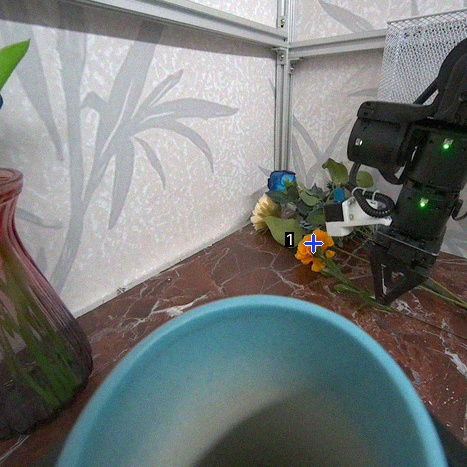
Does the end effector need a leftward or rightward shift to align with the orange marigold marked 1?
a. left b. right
b
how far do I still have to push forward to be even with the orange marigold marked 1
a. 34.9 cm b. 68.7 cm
a
